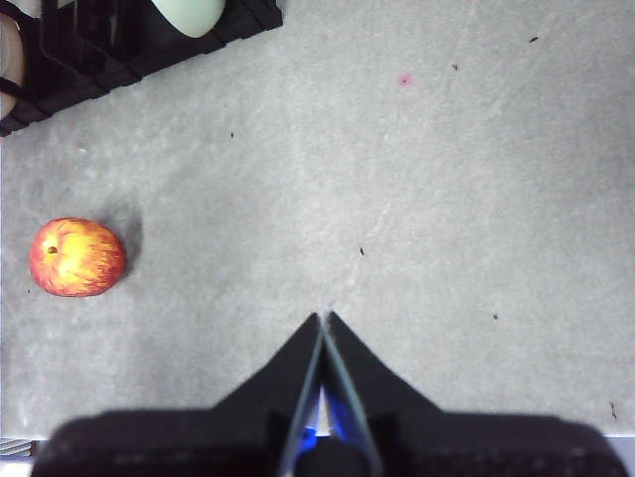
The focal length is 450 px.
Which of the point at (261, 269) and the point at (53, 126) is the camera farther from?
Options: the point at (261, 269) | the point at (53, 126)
the point at (53, 126)
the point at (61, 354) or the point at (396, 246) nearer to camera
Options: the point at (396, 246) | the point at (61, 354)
the point at (396, 246)
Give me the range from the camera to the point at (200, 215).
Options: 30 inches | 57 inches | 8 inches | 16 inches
16 inches
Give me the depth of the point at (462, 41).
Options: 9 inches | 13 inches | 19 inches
13 inches
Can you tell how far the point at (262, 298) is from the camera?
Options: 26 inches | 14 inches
14 inches
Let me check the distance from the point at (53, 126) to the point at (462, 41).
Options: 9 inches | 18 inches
18 inches
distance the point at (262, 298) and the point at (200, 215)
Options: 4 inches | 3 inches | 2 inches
4 inches
